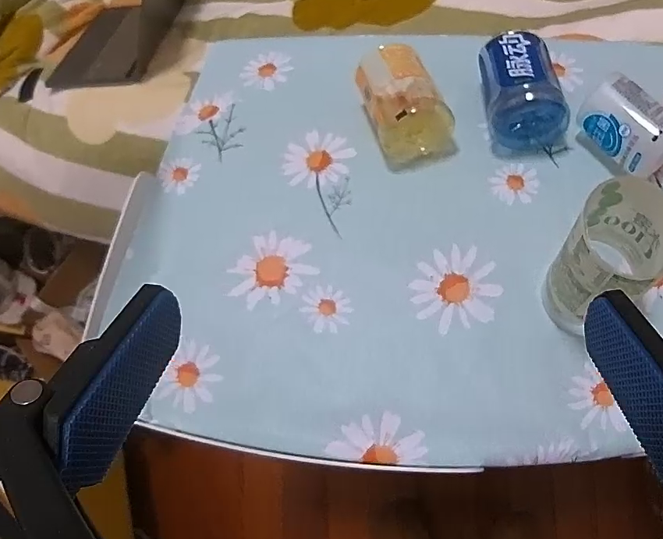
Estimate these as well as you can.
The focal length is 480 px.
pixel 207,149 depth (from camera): 417mm
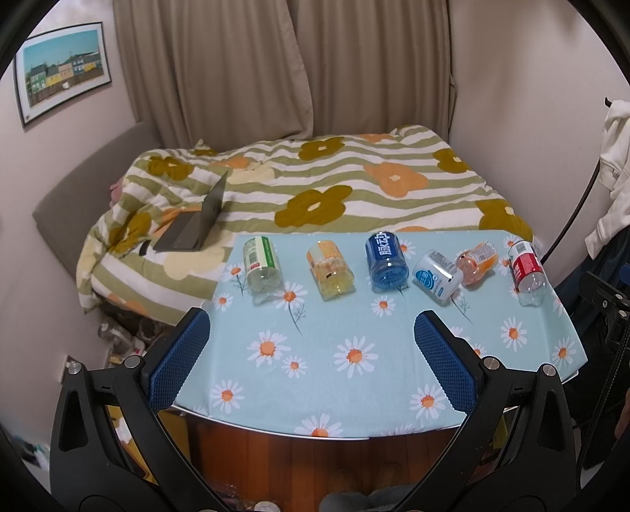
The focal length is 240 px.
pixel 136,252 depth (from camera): 820mm
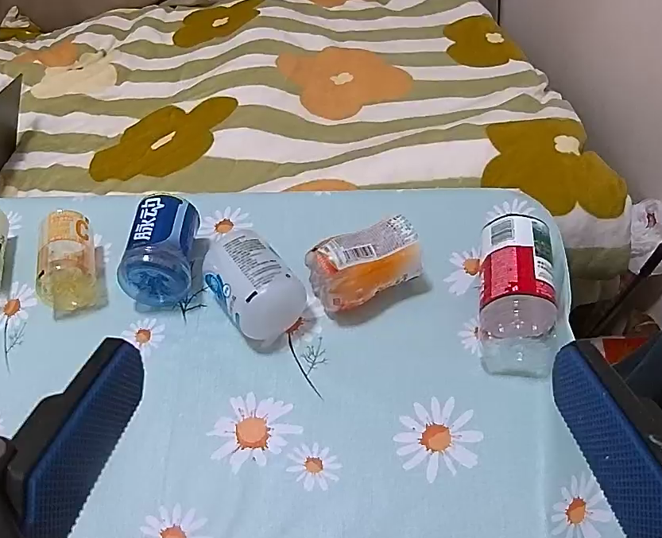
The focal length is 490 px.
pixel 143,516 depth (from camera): 303mm
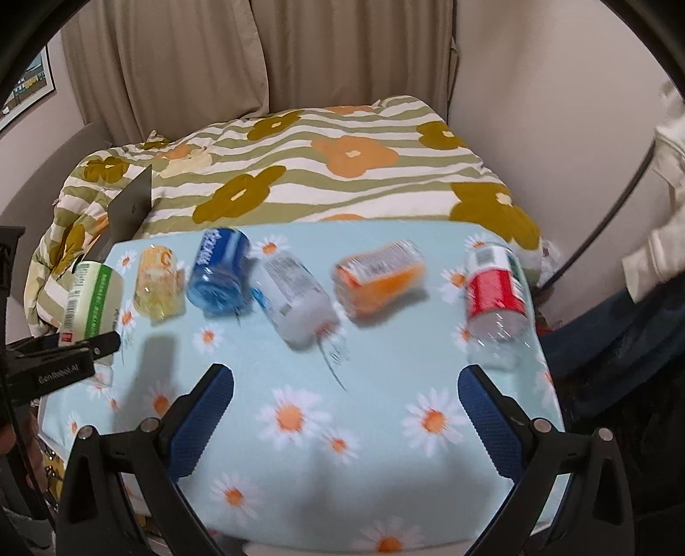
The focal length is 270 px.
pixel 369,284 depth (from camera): 245mm
